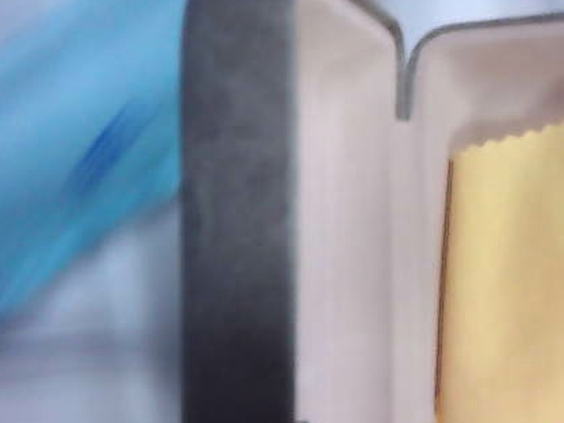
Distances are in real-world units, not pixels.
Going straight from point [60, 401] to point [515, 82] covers 152 millimeters.
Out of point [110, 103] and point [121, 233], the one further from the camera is point [121, 233].
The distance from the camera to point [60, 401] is 188 millimeters.
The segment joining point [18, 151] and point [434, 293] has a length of 98 millimeters.
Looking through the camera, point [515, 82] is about 122 millimeters away.
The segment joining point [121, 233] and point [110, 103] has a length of 54 millimeters.
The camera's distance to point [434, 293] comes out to 132 millimeters.
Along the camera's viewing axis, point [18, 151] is 145 millimeters out.
